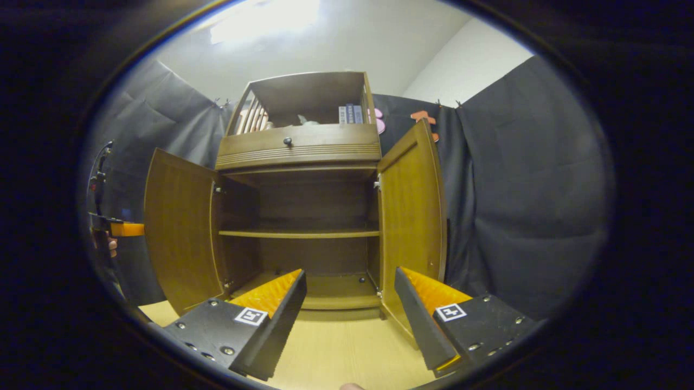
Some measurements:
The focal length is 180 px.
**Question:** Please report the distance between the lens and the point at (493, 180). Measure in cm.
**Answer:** 74.5 cm

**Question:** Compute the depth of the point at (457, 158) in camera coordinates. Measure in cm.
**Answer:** 92.0 cm

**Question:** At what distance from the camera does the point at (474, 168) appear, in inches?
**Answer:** 35.5 in

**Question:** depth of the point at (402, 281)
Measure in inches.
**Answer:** 5.1 in

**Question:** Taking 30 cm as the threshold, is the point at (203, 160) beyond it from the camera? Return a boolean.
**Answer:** true

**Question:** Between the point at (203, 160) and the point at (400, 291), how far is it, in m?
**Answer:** 1.142 m

